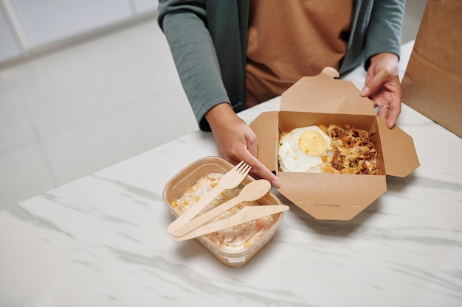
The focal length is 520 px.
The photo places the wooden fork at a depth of 30 inches.
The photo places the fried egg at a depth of 34 inches.
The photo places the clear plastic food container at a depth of 29 inches.
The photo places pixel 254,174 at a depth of 32 inches.
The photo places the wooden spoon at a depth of 30 inches.
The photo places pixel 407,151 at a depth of 33 inches.
